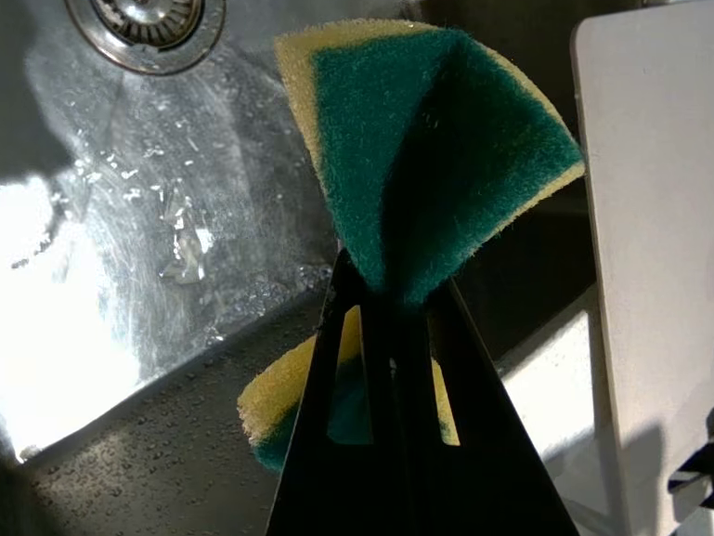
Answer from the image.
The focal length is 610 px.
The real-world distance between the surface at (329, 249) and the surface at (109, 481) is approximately 0.257 m.
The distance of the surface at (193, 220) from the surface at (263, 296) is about 0.086 m.
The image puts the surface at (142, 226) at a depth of 0.438 m.
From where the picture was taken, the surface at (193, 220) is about 0.460 m away.
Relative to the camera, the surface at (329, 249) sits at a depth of 0.535 m.
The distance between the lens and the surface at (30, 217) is 0.394 m.
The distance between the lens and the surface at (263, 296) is 0.499 m.
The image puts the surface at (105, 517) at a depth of 0.350 m.
